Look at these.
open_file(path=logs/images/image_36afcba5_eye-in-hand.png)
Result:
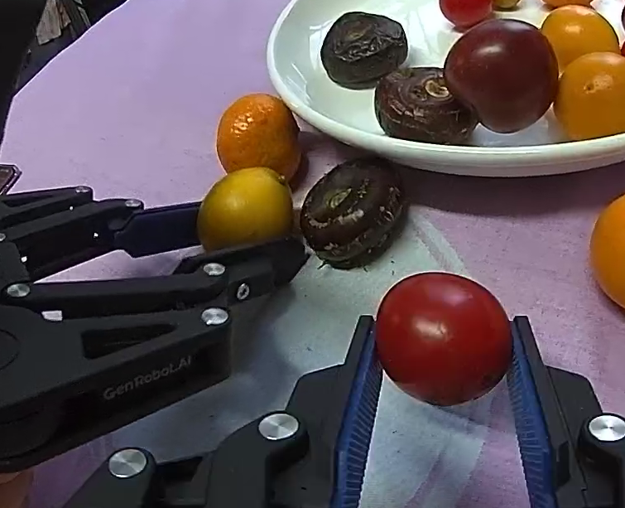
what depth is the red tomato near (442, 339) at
Its depth is about 0.102 meters.
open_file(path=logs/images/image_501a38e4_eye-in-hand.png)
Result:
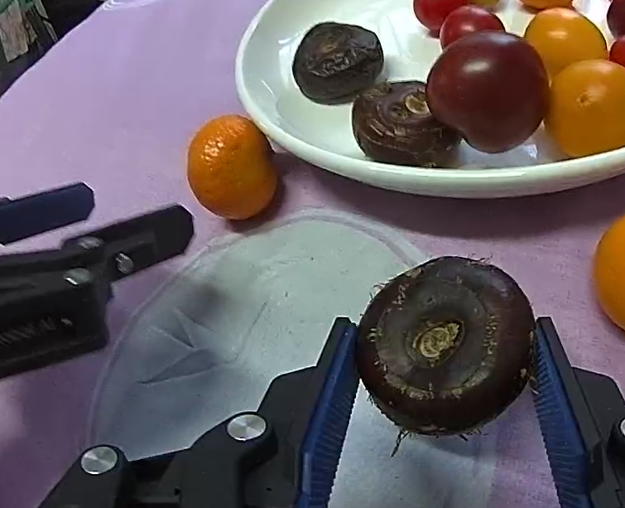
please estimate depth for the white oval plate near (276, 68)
Its depth is about 0.248 meters.
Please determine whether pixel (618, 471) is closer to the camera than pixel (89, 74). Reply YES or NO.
YES
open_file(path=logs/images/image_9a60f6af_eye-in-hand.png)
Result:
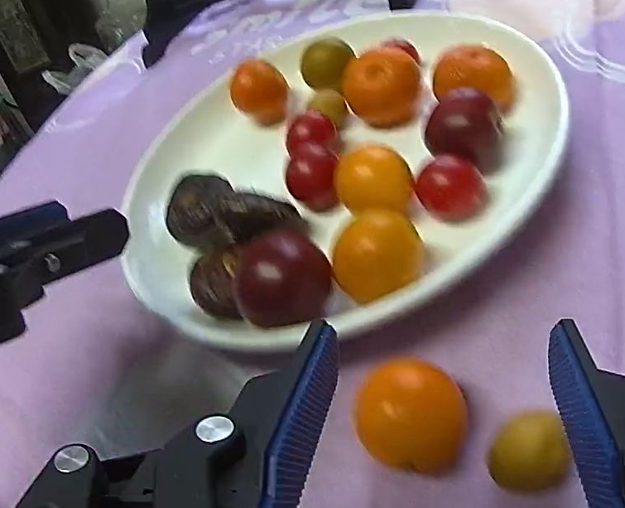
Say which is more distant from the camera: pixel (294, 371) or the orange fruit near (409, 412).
The more distant is the orange fruit near (409, 412).
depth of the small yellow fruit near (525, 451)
About 0.134 meters.
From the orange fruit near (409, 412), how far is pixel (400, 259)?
Around 0.059 meters, point to point.
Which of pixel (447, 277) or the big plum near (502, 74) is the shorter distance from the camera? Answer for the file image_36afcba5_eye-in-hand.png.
Pretty sure it's pixel (447, 277).
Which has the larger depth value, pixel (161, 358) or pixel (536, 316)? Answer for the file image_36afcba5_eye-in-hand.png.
Pixel (536, 316) is further.
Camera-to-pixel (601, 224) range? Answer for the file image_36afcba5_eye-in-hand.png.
I'd say 0.133 meters.
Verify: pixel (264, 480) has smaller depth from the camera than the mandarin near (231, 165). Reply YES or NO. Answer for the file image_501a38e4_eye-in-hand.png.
YES
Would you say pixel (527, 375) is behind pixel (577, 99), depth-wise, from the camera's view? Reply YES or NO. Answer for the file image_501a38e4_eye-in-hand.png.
NO
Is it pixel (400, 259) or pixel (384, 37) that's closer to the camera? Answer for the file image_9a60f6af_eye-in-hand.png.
Pixel (400, 259) is nearer the lens.
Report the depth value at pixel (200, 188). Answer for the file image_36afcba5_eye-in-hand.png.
Its depth is about 0.255 meters.
